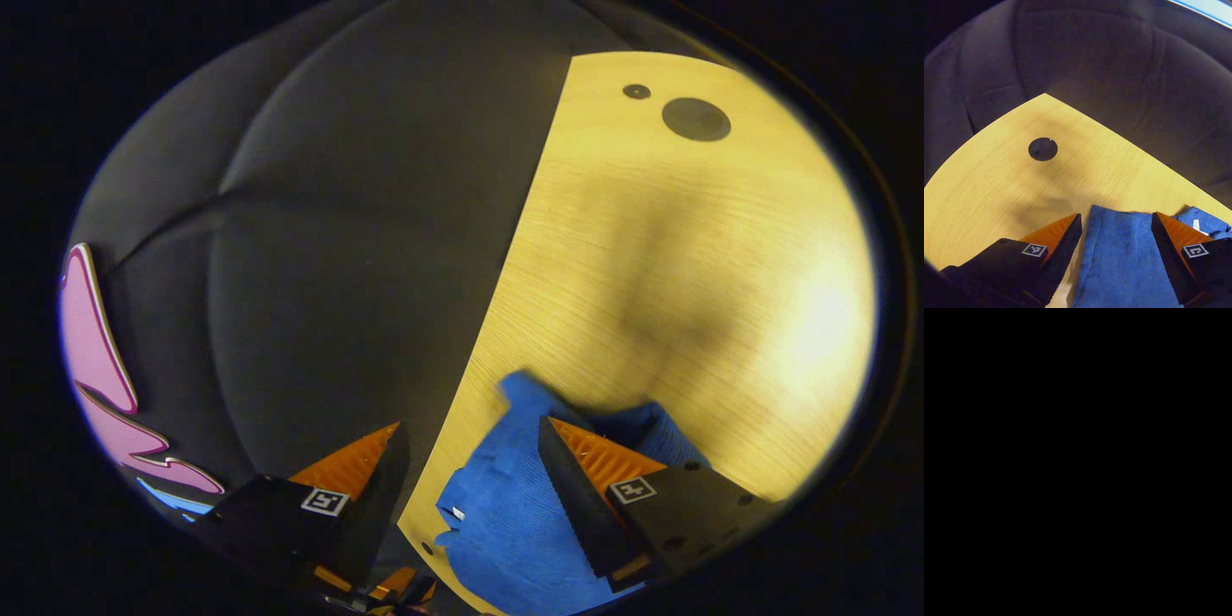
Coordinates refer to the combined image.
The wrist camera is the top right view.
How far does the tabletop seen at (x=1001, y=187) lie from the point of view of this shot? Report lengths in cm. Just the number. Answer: 26.1
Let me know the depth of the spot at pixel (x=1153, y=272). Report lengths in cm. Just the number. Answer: 17.6
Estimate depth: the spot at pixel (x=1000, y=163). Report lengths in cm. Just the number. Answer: 29.1
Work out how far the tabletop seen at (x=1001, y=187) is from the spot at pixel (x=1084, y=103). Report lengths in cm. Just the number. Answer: 27.4
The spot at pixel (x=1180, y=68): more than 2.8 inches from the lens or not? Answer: Yes
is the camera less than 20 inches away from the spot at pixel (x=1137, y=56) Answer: Yes
